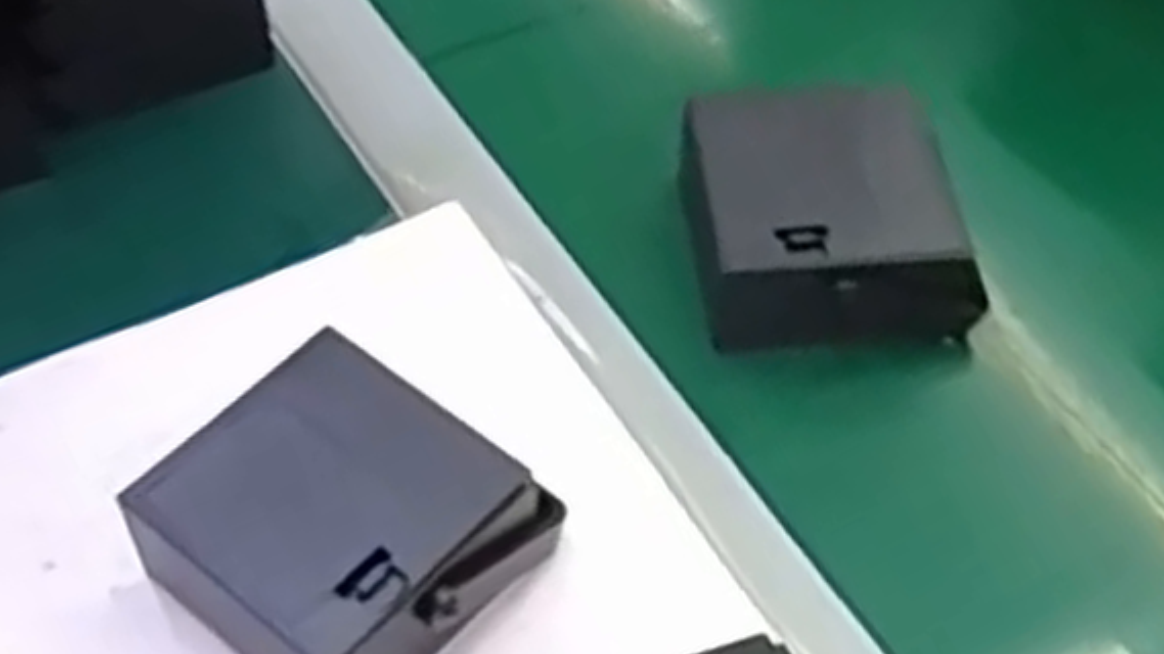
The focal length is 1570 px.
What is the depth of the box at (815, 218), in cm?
53.2
